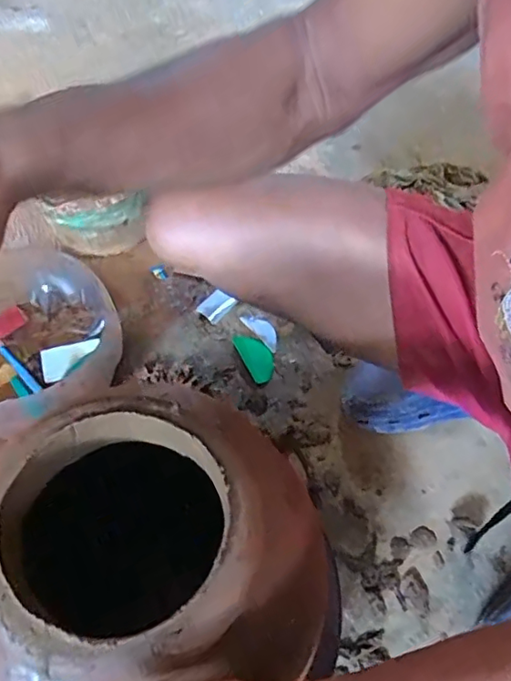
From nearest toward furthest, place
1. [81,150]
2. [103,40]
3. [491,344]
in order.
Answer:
[81,150], [491,344], [103,40]

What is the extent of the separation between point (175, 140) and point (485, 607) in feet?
1.993

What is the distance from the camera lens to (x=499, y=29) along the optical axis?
253mm

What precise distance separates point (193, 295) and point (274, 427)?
0.841 feet

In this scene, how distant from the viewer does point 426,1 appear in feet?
0.945

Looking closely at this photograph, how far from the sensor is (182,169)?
33.6cm

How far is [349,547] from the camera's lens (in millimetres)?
664

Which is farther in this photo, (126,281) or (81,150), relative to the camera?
(126,281)

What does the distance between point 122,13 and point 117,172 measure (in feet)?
3.967

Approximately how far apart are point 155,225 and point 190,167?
0.171m

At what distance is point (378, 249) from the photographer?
20.05 inches

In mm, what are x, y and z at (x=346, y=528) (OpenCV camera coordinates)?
(113, 233, 677)

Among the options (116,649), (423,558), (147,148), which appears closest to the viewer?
(116,649)

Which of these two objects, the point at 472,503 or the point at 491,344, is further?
the point at 472,503

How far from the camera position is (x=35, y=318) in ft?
2.660

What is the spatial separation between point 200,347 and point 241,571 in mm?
559

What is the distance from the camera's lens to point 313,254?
20.40 inches

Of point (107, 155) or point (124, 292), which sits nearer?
point (107, 155)

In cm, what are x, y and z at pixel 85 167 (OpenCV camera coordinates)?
(-8.9, -9.0, 29.0)

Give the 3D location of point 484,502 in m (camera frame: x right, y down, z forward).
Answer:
(0.288, 0.204, 0.689)

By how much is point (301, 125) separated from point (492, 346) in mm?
206

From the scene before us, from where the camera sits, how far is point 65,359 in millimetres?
773

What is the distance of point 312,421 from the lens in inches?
29.65
